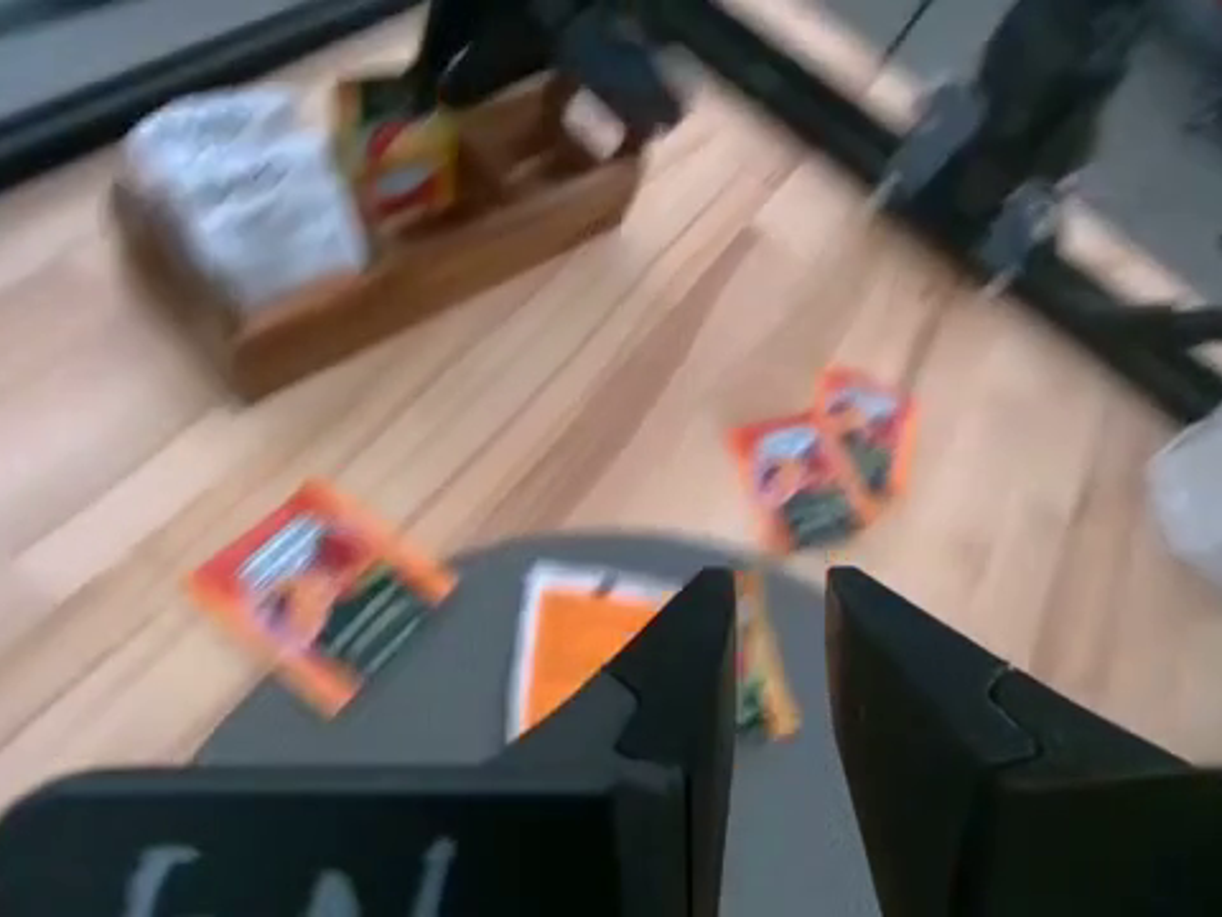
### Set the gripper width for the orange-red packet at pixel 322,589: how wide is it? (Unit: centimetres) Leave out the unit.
7.3

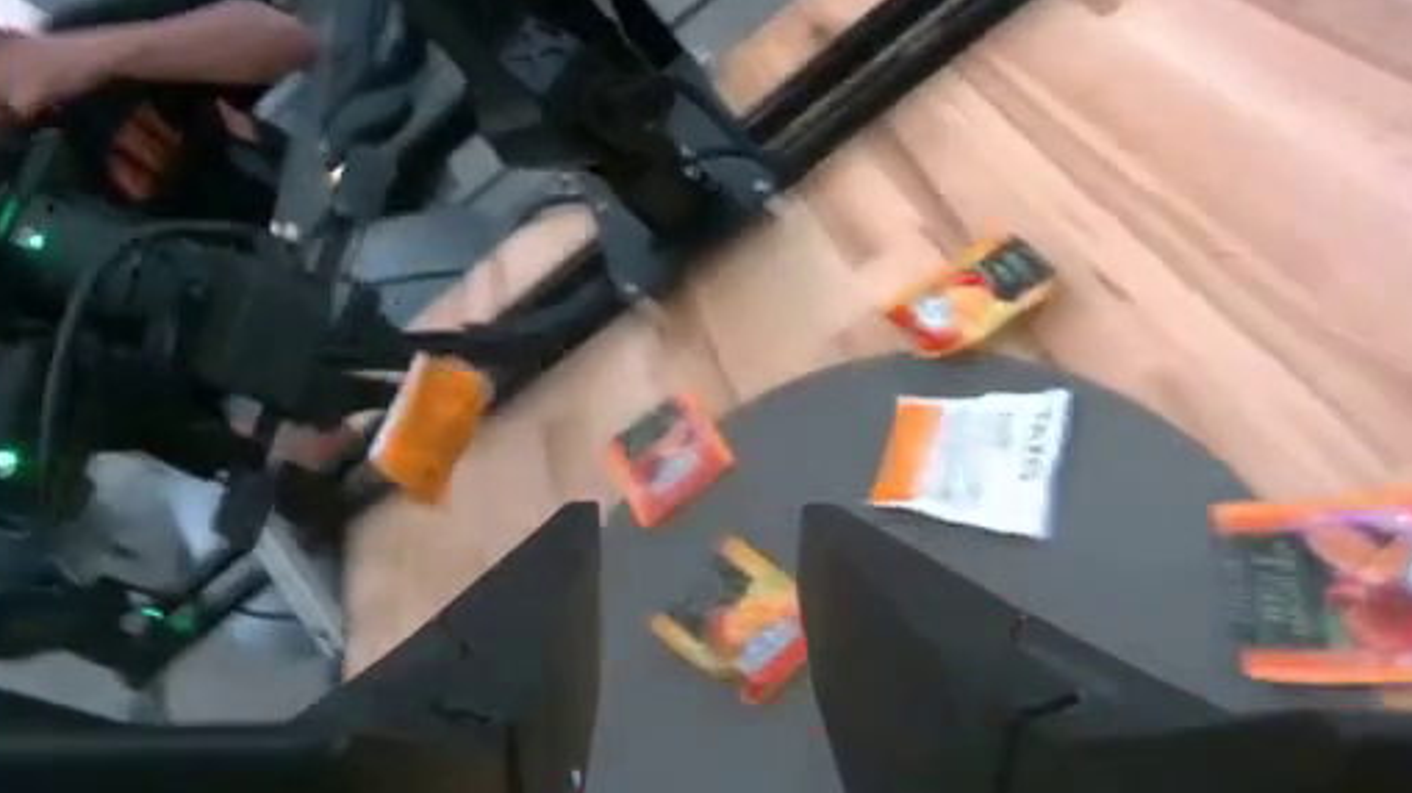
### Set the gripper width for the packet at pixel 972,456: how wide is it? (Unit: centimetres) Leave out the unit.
7.5

